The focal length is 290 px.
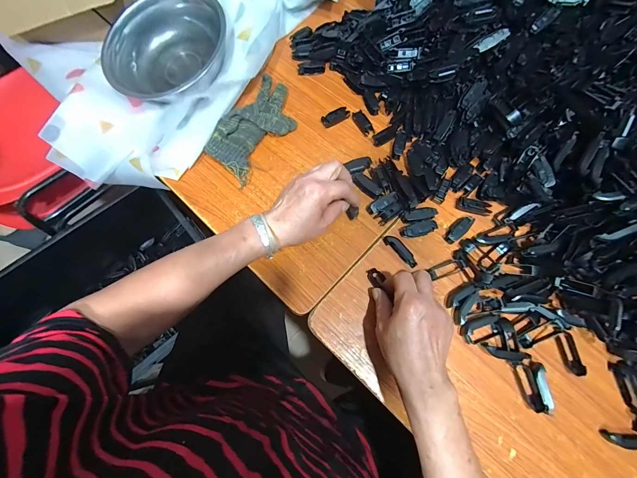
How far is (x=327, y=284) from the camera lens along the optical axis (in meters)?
0.390

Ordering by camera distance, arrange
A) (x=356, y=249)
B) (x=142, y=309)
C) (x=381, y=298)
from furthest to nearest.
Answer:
(x=356, y=249), (x=381, y=298), (x=142, y=309)

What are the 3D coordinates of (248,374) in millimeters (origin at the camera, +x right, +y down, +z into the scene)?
(-108, 209, 440)

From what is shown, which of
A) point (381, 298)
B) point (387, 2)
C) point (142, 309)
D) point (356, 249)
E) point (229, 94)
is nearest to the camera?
point (142, 309)

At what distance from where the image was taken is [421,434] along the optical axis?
27.4cm

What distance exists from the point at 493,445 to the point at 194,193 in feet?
1.663

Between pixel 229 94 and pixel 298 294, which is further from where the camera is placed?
pixel 229 94

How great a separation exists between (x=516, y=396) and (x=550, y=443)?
5.6 centimetres

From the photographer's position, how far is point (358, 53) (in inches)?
18.71

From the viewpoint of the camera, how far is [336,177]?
0.377 m

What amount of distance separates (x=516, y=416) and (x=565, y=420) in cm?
5.8

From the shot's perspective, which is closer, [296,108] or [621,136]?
[621,136]

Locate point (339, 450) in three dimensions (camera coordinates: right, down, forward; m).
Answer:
(0.025, 0.256, 0.346)

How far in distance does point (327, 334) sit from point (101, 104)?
508 mm

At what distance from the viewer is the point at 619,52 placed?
0.387m

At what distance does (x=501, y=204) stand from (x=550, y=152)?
0.300 feet

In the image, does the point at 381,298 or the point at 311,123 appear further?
the point at 311,123

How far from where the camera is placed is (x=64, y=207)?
2.323 feet

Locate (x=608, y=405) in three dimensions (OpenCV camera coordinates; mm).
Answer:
(349, 200, 344)

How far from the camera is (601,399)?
34.5 cm

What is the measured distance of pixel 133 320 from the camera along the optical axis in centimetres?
29.6

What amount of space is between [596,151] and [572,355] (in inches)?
10.02

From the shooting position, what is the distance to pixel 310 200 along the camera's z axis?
1.131 feet
